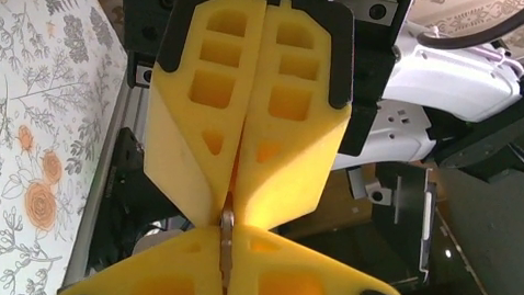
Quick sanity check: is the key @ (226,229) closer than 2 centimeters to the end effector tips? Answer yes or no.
Yes.

